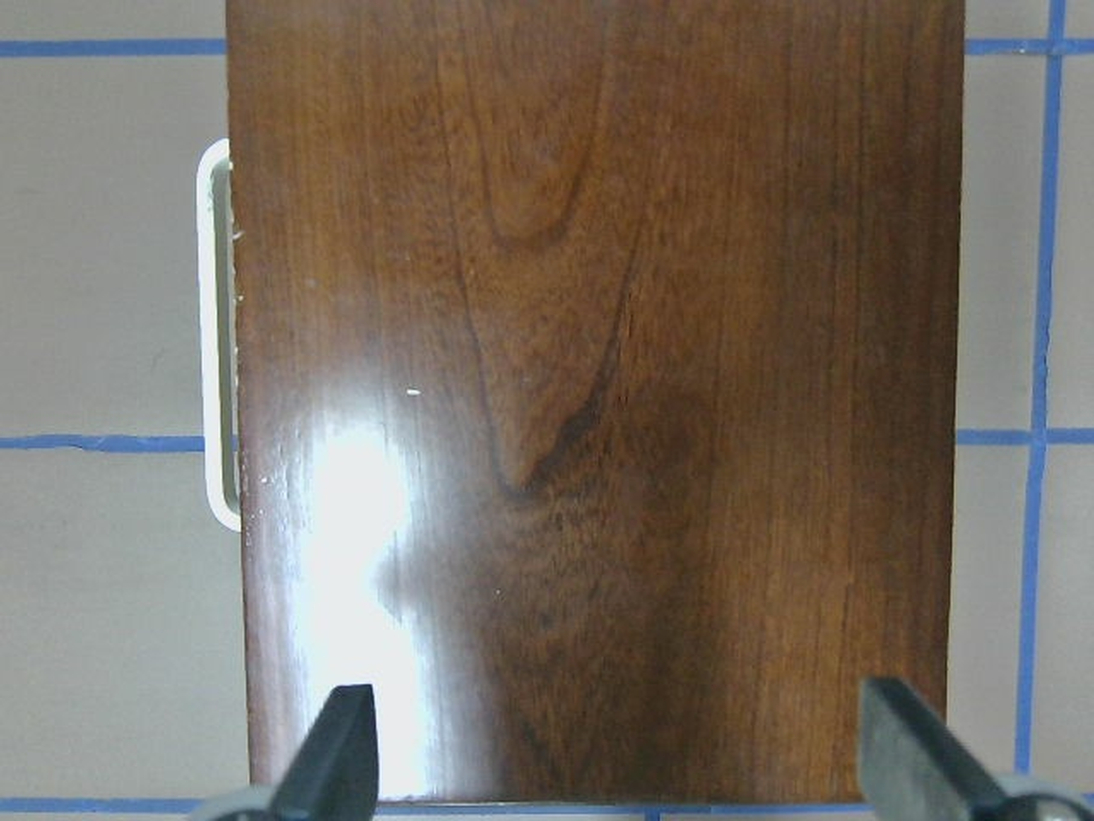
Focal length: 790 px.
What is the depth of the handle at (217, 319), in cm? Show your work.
True size ~ 17.3 cm
Edges: (212, 144), (223, 522)
Apparent size = sqrt((223 - 212)**2 + (522 - 144)**2) = 378 px
Depth = focal length * true size / apparent size = 790 * 17.3 / 378 = 36.2 cm
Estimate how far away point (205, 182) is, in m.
0.364
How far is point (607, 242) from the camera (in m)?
0.280
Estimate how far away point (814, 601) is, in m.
0.289
